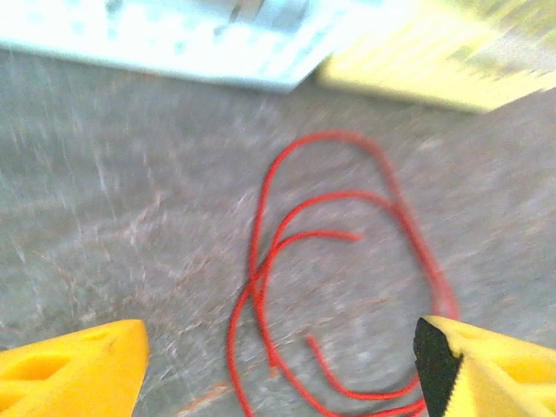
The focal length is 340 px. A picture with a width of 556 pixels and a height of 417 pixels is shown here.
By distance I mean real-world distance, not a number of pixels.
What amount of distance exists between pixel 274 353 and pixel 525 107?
0.362m

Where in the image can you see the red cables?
(257,276)

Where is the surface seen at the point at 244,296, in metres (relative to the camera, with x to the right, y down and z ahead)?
(-0.015, 0.045, 0.174)

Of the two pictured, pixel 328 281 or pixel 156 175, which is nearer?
pixel 156 175

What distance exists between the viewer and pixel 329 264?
202mm

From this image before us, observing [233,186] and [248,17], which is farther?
[233,186]

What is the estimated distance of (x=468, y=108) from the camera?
0.994ft

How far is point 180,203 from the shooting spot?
0.562ft

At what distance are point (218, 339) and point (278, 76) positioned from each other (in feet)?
0.474

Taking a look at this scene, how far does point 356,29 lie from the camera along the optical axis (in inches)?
6.02

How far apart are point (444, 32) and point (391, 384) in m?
0.197

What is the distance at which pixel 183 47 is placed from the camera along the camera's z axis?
160 mm

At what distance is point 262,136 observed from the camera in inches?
7.94

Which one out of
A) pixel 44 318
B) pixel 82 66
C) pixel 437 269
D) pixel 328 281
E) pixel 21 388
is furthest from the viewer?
pixel 437 269

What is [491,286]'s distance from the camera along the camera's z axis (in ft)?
0.865

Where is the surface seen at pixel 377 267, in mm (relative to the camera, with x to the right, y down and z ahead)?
(66, 37, 218)

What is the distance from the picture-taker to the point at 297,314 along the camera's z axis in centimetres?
18.6
